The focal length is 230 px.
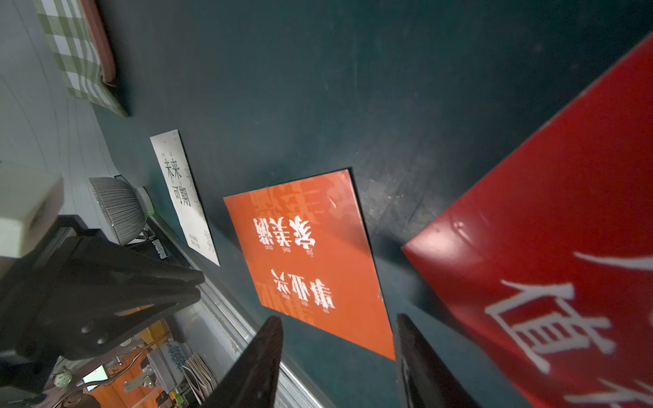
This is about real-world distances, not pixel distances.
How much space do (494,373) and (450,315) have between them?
26 mm

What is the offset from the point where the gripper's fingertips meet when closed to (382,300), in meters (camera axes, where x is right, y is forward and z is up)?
(0.027, 0.023, 0.003)

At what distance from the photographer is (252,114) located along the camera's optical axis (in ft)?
0.47

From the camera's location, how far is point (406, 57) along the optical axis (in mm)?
79

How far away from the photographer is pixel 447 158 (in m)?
0.08

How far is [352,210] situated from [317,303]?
0.254 feet

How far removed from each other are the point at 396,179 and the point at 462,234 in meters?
0.03

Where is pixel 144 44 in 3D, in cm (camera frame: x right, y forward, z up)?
(-17.5, 21.6, 13.8)

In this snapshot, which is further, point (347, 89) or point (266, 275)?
point (266, 275)

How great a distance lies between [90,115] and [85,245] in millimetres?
552

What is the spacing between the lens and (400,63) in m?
0.08

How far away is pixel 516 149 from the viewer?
0.07 metres

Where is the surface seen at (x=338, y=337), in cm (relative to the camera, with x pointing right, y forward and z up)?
(0.7, 15.7, -8.7)

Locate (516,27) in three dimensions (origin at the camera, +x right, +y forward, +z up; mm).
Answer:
(49, 60, 43)

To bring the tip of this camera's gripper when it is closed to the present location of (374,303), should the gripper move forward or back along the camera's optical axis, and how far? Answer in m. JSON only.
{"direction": "forward", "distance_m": 0.028}

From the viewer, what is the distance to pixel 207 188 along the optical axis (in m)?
0.22

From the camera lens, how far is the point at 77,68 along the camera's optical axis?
0.37 meters

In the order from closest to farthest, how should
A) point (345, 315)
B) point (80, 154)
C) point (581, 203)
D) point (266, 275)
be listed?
point (581, 203) < point (345, 315) < point (266, 275) < point (80, 154)

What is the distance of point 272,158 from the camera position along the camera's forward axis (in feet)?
0.47

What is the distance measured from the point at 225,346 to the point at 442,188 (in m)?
0.41

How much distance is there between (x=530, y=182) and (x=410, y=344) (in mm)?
59

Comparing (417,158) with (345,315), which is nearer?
(417,158)

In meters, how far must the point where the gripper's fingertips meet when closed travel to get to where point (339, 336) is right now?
0.07

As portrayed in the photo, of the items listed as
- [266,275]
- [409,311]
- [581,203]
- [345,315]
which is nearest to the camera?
[581,203]

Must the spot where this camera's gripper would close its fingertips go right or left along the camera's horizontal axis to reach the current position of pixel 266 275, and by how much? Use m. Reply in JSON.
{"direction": "left", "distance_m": 0.054}

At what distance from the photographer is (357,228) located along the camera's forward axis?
114 millimetres

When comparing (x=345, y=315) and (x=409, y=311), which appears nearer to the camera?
(x=409, y=311)
